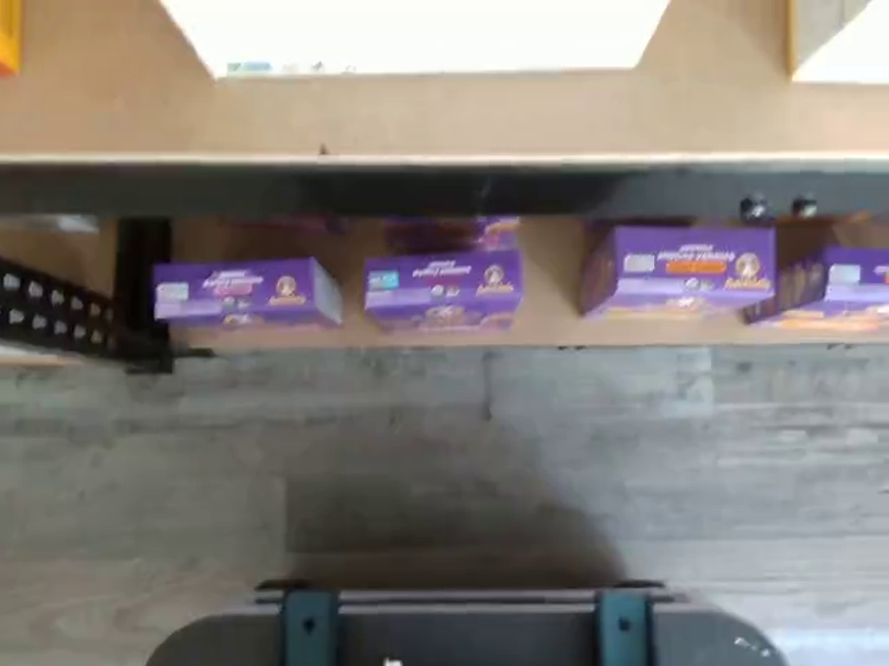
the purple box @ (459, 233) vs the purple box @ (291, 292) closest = purple box @ (291, 292)
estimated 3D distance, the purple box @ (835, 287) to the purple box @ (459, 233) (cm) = 36
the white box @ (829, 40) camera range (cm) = 25
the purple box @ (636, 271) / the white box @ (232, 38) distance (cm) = 53
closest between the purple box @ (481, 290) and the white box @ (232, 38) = white box
